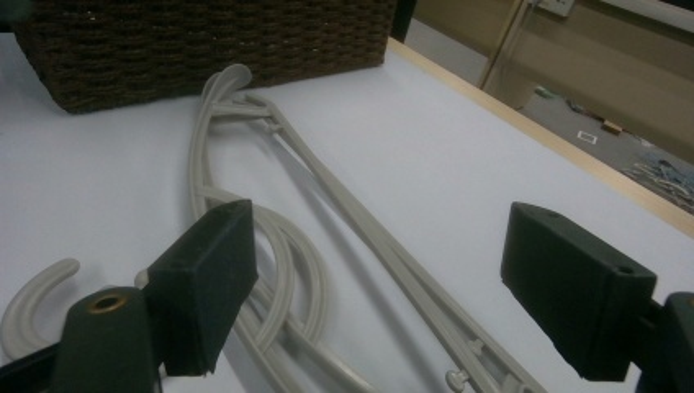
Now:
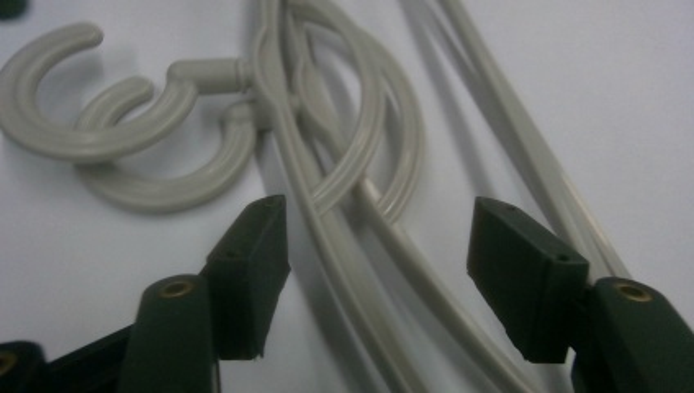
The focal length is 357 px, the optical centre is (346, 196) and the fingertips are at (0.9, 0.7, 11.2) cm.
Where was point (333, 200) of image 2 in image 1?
[271, 337]
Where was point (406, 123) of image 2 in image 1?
[307, 257]
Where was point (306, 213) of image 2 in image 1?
[253, 355]
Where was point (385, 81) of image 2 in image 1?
[284, 233]
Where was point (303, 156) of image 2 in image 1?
[242, 311]
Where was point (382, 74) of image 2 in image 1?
[280, 230]
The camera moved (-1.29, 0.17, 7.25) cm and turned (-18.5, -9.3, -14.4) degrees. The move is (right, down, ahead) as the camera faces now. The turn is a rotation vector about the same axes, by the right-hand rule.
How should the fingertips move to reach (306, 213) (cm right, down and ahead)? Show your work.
In image 1: (253, 355)
Lens distortion: small
Without the rotation = (253, 355) rotated by (18.5, 9.3, 14.4) degrees = (298, 211)
Shift in x = 298 - 306 = -8 px, too small to triangulate
Depth by eye: about 12.7 cm
Right of the camera = (x - centre x) * depth / focal length = (306 - 346) * 12.7 / 357 = -1.4 cm
Down from the camera = (y - centre y) * depth / focal length = (213 - 196) * 12.7 / 357 = 0.6 cm
Offset = (right, down, depth) - fingertips = (-1.4, 0.6, 12.7) - (0.9, 0.7, 11.2) = (-2.3, -0.1, 1.5) cm
Between the fingers? maybe
